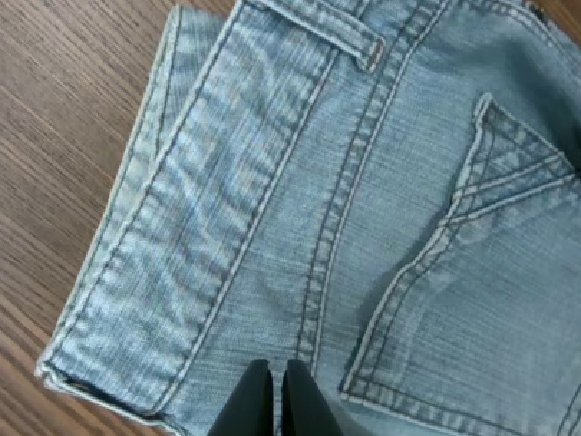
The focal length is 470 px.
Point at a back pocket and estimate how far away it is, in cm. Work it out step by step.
Pixel: (489, 346)
Edges: (448, 429), (576, 172)
Apparent size = √((576 - 448)² + (429 - 172)²) = 287 px
Physical size ≈ 12.0 cm
Depth = focal length · physical size / apparent size = 470 · 12.0 / 287 = 19.7 cm
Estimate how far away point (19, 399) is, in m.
0.180
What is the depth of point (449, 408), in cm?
18.8
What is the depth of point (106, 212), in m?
0.175
